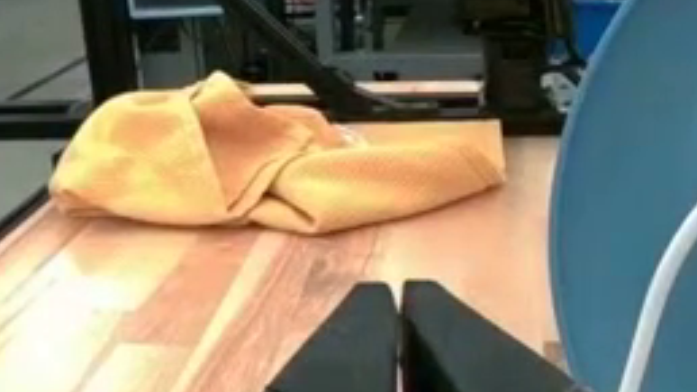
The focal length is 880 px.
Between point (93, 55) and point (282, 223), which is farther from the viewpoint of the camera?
point (93, 55)

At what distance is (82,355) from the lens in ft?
1.525

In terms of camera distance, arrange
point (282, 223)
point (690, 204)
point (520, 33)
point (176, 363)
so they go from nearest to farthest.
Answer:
point (690, 204)
point (176, 363)
point (282, 223)
point (520, 33)

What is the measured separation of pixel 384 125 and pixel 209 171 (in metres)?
0.206

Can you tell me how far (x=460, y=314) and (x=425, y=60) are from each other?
2733mm

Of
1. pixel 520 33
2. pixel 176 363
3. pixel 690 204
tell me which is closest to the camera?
pixel 690 204

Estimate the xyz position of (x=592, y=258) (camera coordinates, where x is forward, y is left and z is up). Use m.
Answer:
(0.286, -0.079, -0.020)

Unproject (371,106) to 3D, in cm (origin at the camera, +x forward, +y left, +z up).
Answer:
(76.3, -1.9, 7.9)

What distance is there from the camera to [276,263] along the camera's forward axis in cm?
55.4

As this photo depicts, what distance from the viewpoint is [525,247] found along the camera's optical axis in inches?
21.91

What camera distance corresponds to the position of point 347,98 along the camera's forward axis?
2.499 feet

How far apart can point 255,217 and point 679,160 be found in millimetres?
366

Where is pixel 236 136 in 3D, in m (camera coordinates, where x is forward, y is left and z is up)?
(0.634, 0.083, 0.044)

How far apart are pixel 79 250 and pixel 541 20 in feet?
1.337

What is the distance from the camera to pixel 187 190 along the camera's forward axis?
1.982 feet

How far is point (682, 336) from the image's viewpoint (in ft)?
0.886

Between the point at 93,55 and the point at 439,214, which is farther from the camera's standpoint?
the point at 93,55

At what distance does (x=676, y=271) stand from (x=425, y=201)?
0.351m

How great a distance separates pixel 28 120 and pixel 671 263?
0.708m

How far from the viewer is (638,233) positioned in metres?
0.280

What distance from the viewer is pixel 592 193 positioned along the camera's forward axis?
0.932 ft

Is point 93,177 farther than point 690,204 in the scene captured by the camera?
Yes

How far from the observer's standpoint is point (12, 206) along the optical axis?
0.712 m
